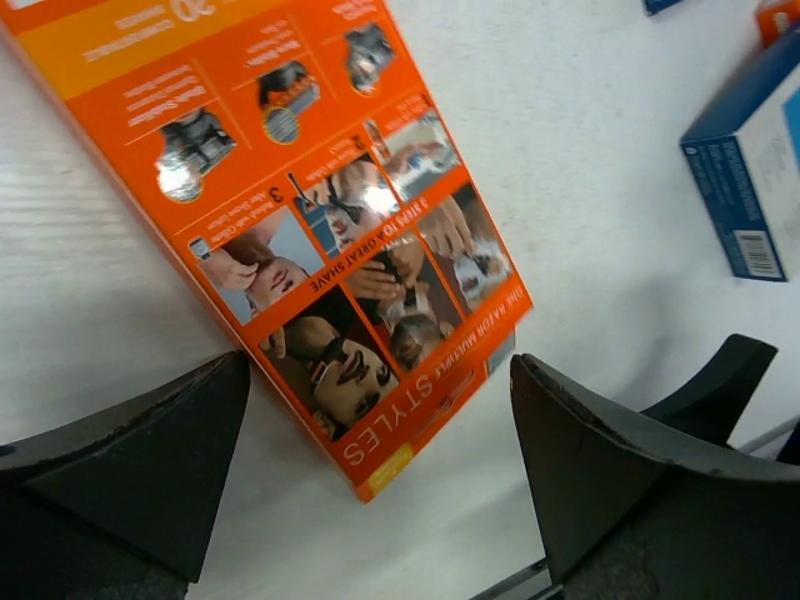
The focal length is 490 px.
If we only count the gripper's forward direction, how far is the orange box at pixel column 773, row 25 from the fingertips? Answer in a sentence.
The approach-axis offset between the TCP and the orange box at pixel column 773, row 25 is 28.3 centimetres.
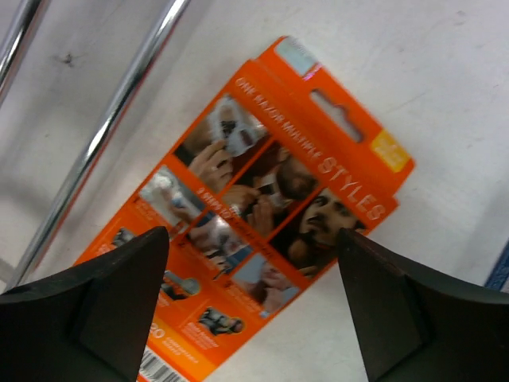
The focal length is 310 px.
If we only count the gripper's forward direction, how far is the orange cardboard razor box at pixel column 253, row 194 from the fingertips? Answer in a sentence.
The approach-axis offset between the TCP and the orange cardboard razor box at pixel column 253, row 194 is 2.3 centimetres.
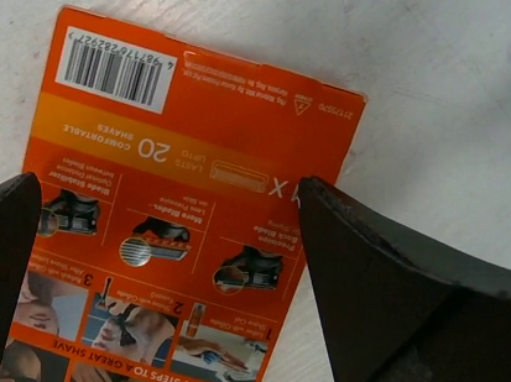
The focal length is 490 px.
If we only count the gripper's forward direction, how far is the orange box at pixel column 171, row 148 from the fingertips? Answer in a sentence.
The approach-axis offset between the TCP and the orange box at pixel column 171, row 148 is 1.0 centimetres.
